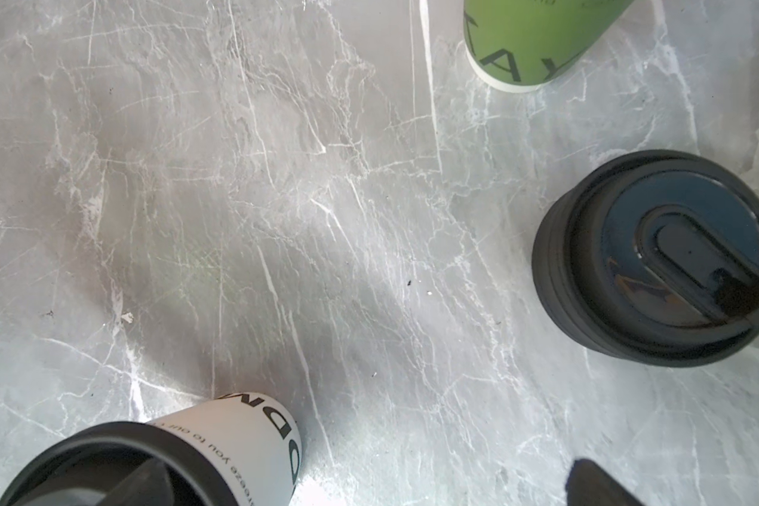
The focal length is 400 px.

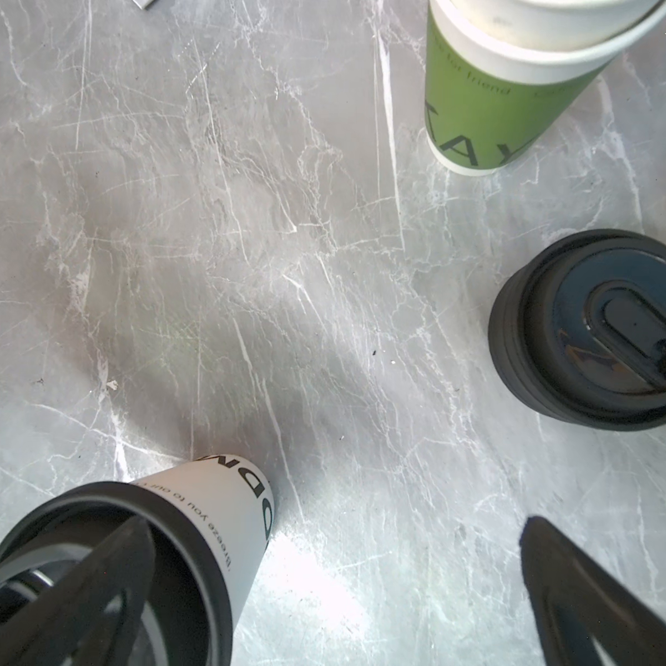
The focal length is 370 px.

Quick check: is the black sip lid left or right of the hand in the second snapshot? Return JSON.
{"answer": "right"}
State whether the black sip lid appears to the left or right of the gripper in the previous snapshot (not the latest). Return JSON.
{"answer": "right"}
